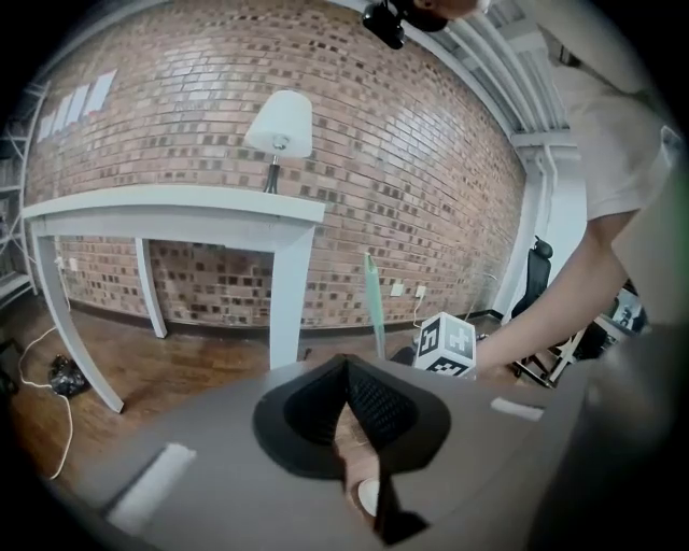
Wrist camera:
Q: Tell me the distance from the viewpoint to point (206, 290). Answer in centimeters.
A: ~70 cm.
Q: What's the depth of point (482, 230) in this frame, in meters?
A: ~1.33 m.
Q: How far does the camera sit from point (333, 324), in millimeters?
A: ~1050 mm.
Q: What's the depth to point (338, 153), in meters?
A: ~0.70 m.
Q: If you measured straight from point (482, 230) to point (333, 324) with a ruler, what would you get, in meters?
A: ~1.70 m.
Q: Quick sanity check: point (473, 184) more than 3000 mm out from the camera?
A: No.
